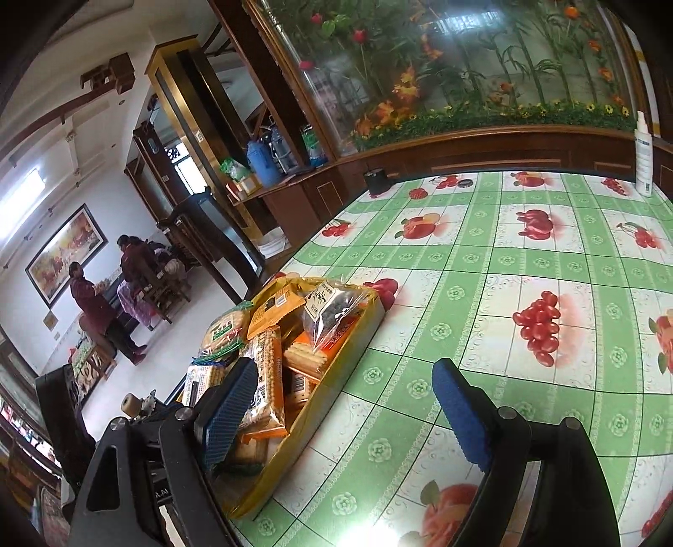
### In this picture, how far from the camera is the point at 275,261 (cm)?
127.0

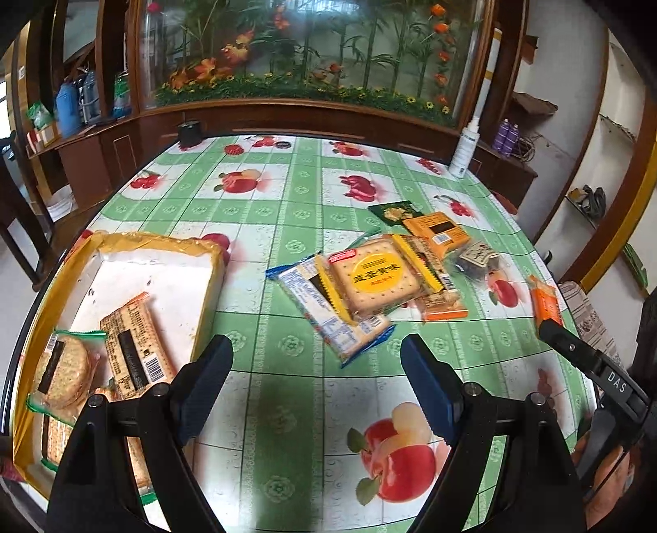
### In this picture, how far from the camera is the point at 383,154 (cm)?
54.3

